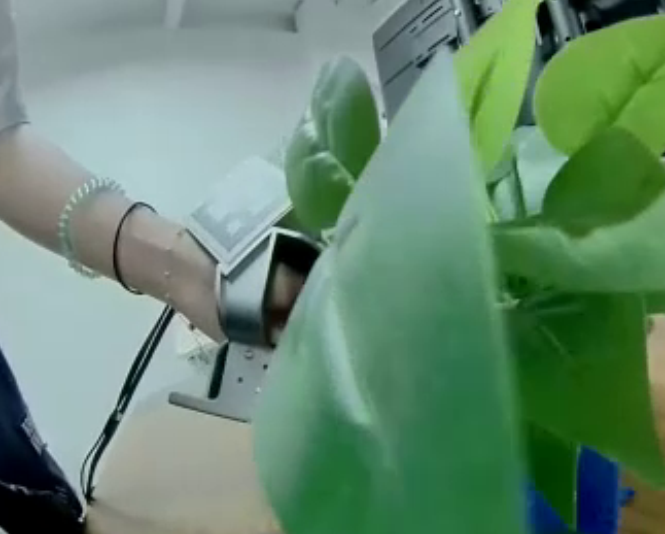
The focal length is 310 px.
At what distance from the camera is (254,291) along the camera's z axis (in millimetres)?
157

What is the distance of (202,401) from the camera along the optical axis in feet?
0.564

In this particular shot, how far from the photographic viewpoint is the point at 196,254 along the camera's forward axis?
7.19 inches

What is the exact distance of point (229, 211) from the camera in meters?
0.183

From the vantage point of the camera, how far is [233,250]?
167 millimetres

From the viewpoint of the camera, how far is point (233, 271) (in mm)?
162

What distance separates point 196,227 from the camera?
18.5 centimetres
